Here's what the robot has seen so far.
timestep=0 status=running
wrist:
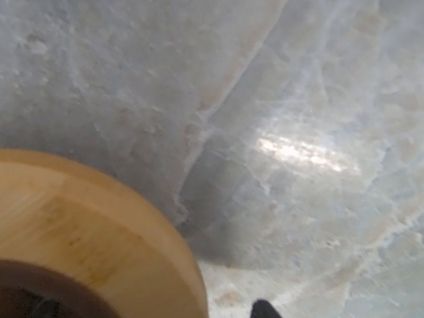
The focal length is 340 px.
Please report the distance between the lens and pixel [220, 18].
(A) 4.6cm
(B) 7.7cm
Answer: B
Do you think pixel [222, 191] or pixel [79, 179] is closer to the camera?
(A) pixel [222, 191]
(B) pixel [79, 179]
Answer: B
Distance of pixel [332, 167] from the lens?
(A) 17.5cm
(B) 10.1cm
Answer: B
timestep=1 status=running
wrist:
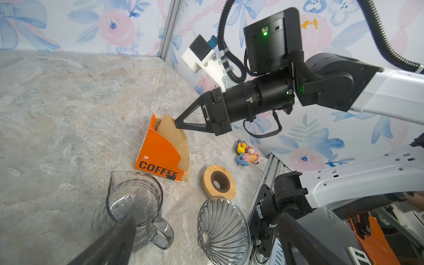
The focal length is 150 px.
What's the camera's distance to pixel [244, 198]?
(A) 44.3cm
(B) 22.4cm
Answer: A
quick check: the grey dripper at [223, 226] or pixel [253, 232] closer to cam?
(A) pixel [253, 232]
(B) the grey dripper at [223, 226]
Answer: B
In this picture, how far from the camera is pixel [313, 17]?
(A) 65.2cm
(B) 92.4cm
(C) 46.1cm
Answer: C
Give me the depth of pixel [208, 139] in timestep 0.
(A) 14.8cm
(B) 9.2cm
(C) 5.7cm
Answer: B
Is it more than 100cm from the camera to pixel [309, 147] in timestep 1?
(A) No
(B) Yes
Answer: A
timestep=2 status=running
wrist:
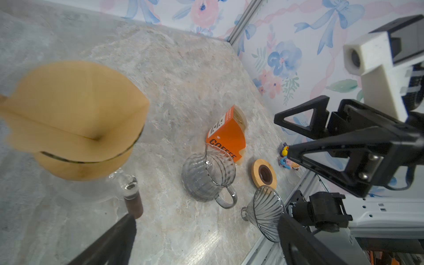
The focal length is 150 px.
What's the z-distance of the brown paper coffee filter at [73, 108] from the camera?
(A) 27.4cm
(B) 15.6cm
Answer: B
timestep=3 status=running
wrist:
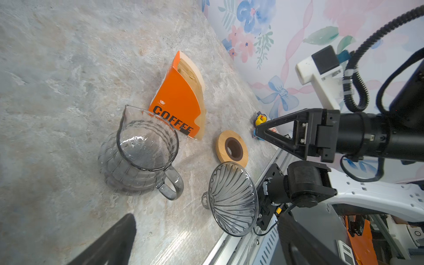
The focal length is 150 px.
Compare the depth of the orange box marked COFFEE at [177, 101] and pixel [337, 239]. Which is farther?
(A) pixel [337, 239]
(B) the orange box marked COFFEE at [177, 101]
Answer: A
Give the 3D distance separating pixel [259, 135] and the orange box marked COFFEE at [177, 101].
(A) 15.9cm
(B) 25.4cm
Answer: A
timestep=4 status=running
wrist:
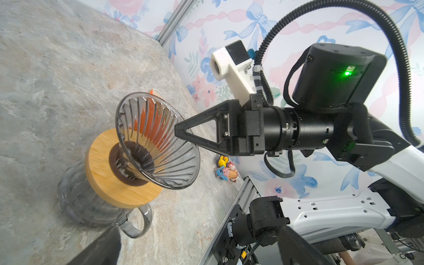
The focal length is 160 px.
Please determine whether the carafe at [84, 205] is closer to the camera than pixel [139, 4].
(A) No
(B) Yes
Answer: B
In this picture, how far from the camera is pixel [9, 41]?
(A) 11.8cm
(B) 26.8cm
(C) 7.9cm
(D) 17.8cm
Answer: B
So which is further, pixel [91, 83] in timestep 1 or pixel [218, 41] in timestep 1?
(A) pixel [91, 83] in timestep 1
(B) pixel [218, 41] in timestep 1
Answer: A
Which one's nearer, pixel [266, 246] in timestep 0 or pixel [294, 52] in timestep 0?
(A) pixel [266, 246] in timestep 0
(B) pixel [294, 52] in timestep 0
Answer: B
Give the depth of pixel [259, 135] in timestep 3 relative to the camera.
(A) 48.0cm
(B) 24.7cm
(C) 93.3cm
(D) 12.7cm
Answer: B
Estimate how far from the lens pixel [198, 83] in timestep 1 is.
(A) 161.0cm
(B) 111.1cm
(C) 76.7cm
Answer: C
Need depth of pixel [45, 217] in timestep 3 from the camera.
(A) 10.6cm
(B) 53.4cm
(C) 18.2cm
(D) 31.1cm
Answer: C
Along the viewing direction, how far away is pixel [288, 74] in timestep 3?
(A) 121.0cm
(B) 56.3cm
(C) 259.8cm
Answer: B
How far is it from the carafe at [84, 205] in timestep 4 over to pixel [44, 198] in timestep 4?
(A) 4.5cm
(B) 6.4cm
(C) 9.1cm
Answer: B
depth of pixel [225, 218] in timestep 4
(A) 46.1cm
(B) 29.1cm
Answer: A
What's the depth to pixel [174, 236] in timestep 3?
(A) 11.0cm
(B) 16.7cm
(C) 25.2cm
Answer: C
